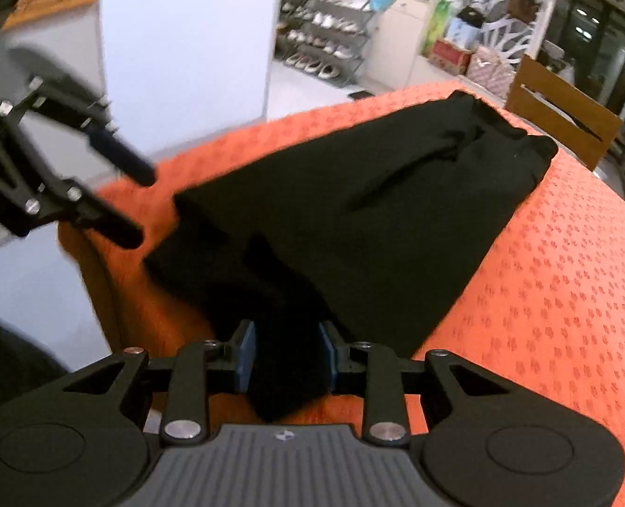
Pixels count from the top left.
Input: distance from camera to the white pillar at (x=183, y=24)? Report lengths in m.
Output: 1.11 m
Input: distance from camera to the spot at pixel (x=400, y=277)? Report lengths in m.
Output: 0.24 m
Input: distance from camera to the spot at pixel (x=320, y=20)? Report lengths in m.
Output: 2.38 m
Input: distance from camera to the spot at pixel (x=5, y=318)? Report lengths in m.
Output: 0.88 m
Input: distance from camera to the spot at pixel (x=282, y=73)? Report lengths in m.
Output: 2.52 m
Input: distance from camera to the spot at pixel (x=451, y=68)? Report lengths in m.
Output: 2.11 m
